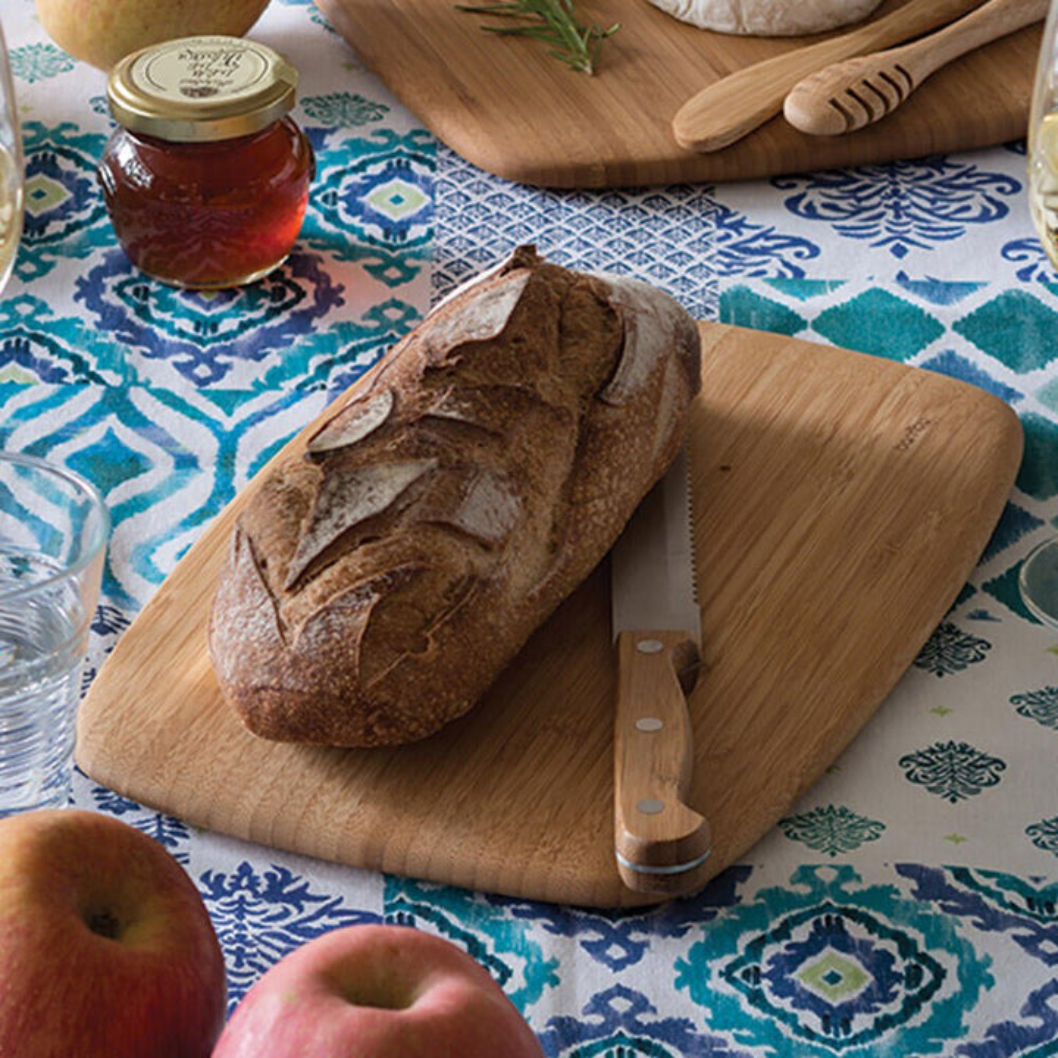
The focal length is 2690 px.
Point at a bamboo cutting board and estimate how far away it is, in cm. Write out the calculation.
Location: (534, 757)
Opposite edges: (159, 808), (1011, 478)
Size in pixels = sqrt((1011 - 159)**2 + (808 - 478)**2) = 914 px
Physical size ~ 31.4 cm
Distance = focal length * physical size / size in pixels = 2690 * 31.4 / 914 = 92.4 cm
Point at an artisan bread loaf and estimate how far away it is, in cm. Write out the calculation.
Location: (451, 503)
Opposite edges: (244, 719), (654, 291)
Size in pixels = sqrt((654 - 244)**2 + (719 - 291)**2) = 593 px
Physical size ~ 19.9 cm
Distance = focal length * physical size / size in pixels = 2690 * 19.9 / 593 = 90.3 cm
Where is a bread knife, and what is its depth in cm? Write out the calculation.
Location: (659, 692)
Opposite edges: (654, 891), (685, 445)
Size in pixels = sqrt((685 - 654)**2 + (891 - 445)**2) = 447 px
Physical size ~ 14.6 cm
Distance = focal length * physical size / size in pixels = 2690 * 14.6 / 447 = 87.9 cm
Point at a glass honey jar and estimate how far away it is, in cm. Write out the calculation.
Location: (204, 160)
Opposite edges: (199, 37), (213, 287)
Size in pixels = sqrt((213 - 199)**2 + (287 - 37)**2) = 250 px
Physical size ~ 10.3 cm
Distance = focal length * physical size / size in pixels = 2690 * 10.3 / 250 = 110.8 cm
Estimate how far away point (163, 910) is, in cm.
70.9
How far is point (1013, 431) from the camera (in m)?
1.04
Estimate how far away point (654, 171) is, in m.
1.21
